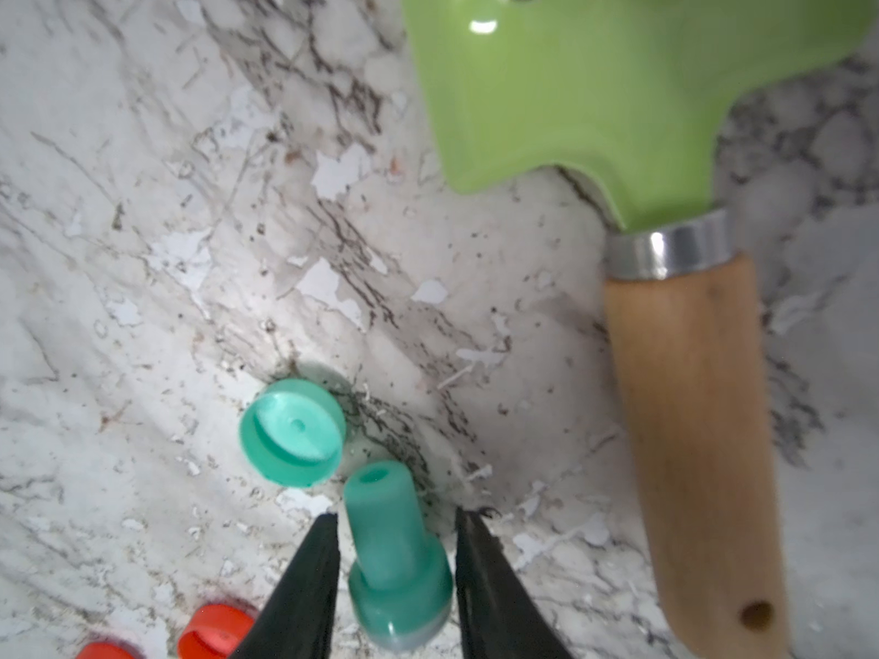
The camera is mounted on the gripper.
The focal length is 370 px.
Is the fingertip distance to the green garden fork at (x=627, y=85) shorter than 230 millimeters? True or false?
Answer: true
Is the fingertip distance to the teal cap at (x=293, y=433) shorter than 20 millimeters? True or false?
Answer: false
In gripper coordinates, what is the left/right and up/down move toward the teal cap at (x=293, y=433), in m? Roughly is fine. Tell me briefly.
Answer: It's 0.03 meters to the left and 0.02 meters up.
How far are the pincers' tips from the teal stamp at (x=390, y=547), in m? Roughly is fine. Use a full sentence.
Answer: The teal stamp at (x=390, y=547) lies roughly 0.01 meters from the fingertips.
